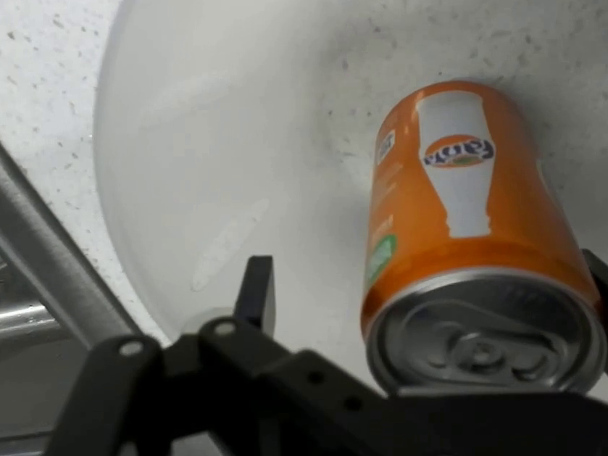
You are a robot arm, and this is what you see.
<question>Pick the nearer of pixel (280,130) and pixel (168,362).</question>
<answer>Depth-wise, of pixel (280,130) and pixel (168,362), the nearer is pixel (168,362).</answer>
<question>Tell me the distance from the camera to the can seen at (464,184).</question>
<answer>Relative to the camera, the can seen at (464,184) sits at a depth of 13.6 centimetres.</answer>
<question>Camera-to-pixel (341,287) range?</question>
<answer>The camera's distance to pixel (341,287) comes out to 22.4 centimetres.</answer>
